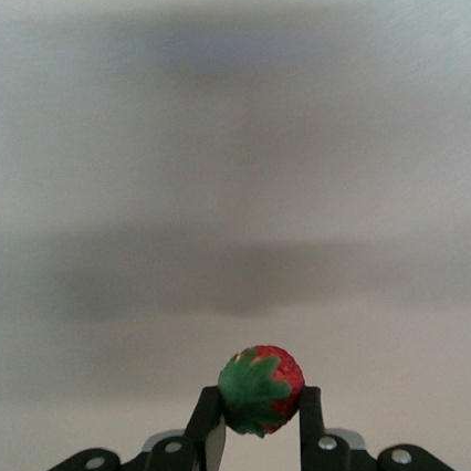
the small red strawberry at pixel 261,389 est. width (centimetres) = 3.0
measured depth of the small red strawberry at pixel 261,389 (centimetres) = 14.8
